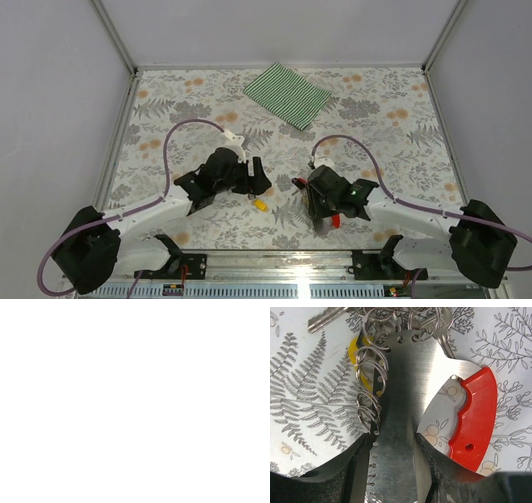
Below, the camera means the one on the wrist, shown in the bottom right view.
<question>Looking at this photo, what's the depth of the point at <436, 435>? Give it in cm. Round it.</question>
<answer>The point at <436, 435> sits about 15 centimetres away.</answer>
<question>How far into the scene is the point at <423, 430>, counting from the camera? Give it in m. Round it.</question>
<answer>I'd say 0.15 metres.</answer>
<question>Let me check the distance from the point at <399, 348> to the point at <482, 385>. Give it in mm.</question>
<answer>I get 58 millimetres.</answer>
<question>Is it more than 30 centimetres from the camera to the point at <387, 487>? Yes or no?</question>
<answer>no</answer>
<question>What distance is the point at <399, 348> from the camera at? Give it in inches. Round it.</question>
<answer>The depth is 5 inches.</answer>
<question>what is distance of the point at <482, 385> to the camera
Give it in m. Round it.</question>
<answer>Depth: 0.13 metres.</answer>
